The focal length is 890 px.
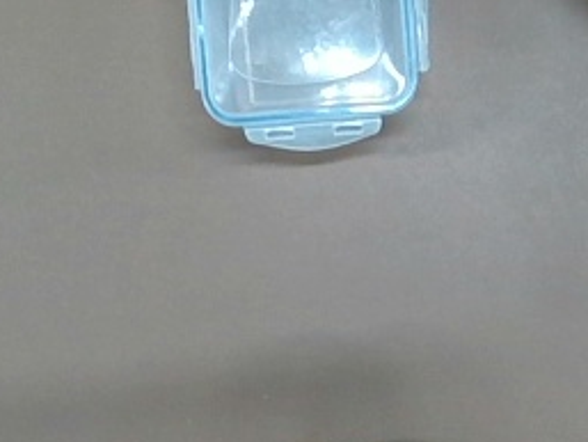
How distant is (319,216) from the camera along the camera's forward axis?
0.61 meters

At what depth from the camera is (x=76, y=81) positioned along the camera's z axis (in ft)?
2.07

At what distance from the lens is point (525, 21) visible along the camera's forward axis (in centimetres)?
59.4

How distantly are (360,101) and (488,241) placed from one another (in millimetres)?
134

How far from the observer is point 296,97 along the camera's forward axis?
21.63 inches

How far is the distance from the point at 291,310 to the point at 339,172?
0.325 ft

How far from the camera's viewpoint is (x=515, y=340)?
0.59 m

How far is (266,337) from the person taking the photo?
615 millimetres

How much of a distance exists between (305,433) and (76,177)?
0.771ft

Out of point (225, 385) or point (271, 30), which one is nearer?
point (271, 30)

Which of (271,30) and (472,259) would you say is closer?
(271,30)

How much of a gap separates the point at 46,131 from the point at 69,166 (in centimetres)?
2.7

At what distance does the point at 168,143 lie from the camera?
0.62m

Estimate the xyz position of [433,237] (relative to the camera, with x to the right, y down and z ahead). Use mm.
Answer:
(95, 11, 600)

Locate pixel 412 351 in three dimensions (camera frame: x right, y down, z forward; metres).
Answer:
(0.082, 0.090, 0.602)

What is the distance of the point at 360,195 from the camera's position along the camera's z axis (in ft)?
1.99

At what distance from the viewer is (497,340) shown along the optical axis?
594mm

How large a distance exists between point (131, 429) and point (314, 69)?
279 millimetres

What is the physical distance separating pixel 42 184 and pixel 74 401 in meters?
0.15

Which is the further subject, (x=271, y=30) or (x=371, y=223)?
(x=371, y=223)

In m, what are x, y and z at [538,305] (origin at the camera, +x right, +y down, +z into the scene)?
(0.167, 0.057, 0.591)
